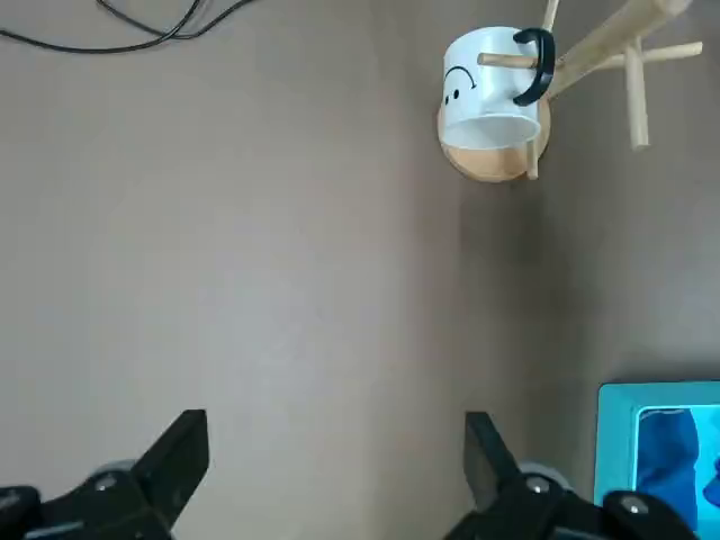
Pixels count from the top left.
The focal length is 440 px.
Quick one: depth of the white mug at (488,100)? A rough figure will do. 38 centimetres
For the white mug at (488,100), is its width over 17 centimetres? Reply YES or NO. NO
